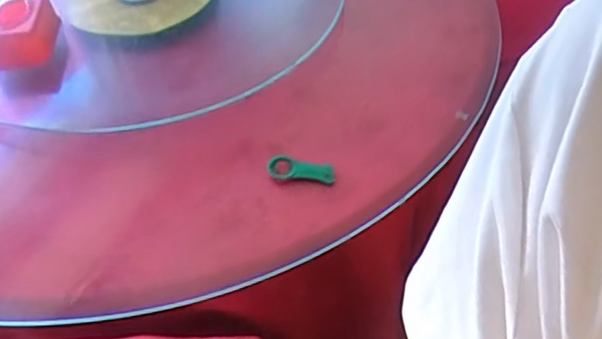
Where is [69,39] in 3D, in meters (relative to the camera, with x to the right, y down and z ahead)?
(-0.440, -0.248, 1.112)

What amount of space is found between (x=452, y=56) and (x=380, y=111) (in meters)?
0.25

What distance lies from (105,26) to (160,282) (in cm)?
55.6

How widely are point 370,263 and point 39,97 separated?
72.8cm

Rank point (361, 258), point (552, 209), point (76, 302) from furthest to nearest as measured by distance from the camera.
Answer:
point (361, 258)
point (76, 302)
point (552, 209)

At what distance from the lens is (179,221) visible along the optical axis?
0.93m

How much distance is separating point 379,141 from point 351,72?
19.7 centimetres

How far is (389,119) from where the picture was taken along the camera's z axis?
1.09m

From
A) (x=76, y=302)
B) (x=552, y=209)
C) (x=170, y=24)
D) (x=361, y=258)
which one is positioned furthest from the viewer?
(x=170, y=24)

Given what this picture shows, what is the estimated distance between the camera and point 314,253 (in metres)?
0.85

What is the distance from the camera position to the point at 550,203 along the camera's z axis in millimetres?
222

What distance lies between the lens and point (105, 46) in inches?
47.57

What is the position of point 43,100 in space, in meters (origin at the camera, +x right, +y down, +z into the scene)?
(-0.516, -0.138, 1.170)

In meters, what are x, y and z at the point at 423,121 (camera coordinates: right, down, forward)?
(0.232, -0.090, 1.107)

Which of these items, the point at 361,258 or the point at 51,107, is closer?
the point at 361,258

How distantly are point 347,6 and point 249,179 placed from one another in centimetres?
57.1

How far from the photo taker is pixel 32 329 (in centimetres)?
80.0

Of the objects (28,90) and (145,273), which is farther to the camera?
(28,90)

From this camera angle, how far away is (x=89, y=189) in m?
1.00

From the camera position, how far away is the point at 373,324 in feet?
3.41

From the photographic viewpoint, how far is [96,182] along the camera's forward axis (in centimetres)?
100.4

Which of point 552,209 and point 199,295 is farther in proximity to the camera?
point 199,295

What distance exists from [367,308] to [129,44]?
730 mm
